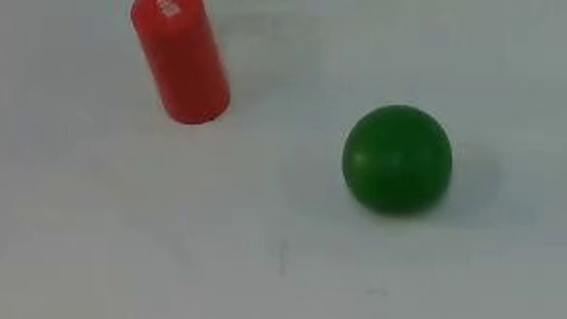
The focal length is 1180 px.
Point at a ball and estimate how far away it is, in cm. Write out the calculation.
Position in the image: (396, 154)
Edge pixels: (341, 159), (451, 159)
Size in the image = 451 − 341 = 110 px
Actual size ≈ 4.2 cm
Distance from the camera = focal length × actual size / size in the image = 1180 × 4.2 / 110 = 45.1 cm
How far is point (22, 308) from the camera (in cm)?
45.4
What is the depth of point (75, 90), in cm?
52.6
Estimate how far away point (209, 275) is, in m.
0.460
